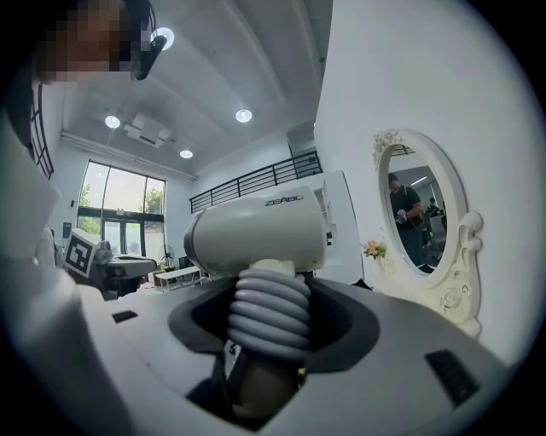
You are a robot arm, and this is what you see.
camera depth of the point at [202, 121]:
393.4 centimeters
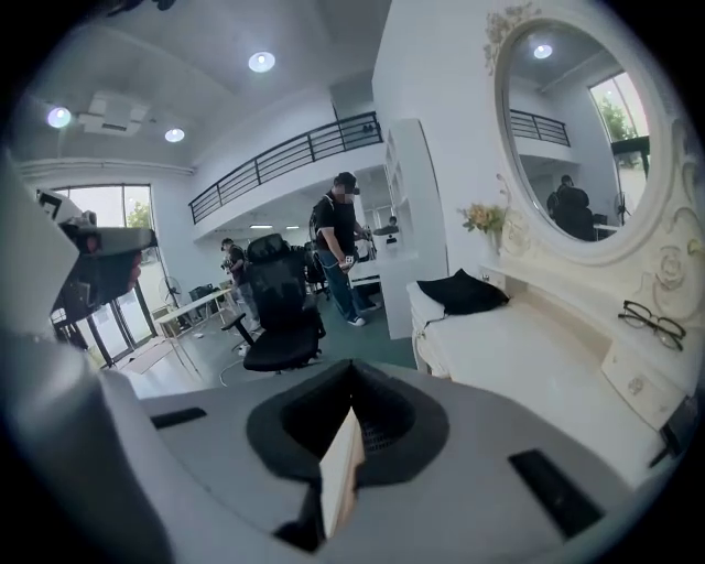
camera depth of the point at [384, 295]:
140.6 centimeters
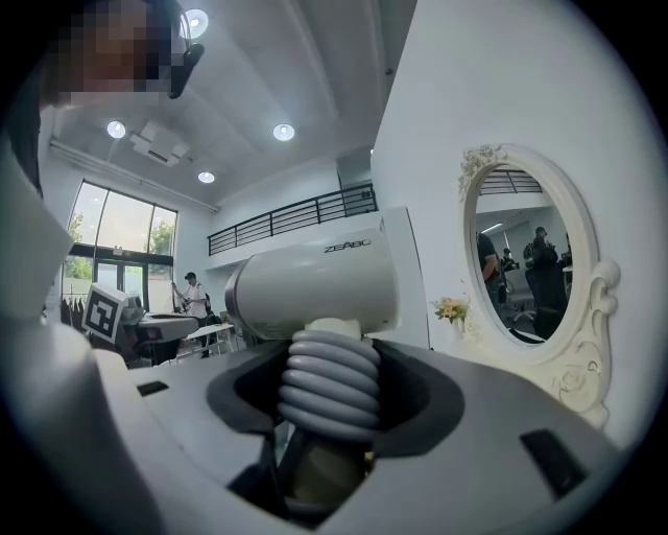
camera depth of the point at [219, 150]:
366.4 centimeters
